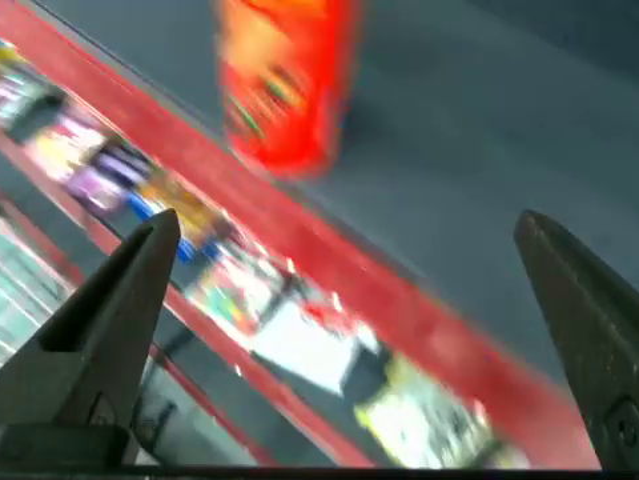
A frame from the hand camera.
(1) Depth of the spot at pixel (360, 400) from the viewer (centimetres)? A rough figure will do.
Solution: Looks like 61 cm.
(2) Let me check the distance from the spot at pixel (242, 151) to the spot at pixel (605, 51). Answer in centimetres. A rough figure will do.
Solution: Just about 33 cm.
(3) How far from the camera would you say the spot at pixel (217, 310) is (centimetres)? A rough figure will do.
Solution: It's about 64 cm away.
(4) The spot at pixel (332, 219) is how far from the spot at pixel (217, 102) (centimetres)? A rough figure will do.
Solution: Approximately 12 cm.
